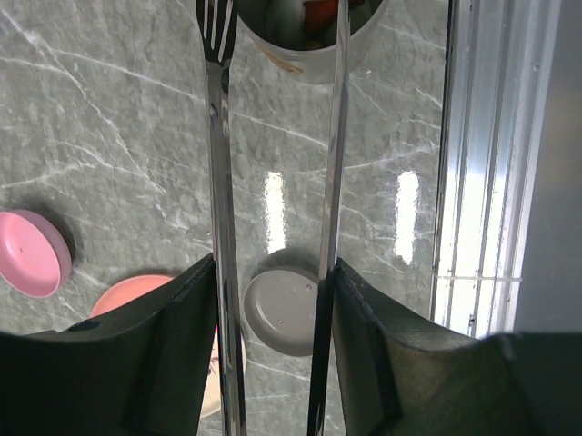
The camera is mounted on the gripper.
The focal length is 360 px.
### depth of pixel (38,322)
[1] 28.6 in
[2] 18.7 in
2

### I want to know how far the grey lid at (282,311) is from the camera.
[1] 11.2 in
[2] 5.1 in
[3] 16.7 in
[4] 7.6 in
3

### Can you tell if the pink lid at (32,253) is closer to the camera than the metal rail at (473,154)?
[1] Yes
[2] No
2

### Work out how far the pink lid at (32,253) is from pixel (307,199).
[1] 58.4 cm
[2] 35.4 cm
2

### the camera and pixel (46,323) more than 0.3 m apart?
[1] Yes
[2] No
1

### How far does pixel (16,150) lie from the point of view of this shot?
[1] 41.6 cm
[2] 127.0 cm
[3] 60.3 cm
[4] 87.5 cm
1

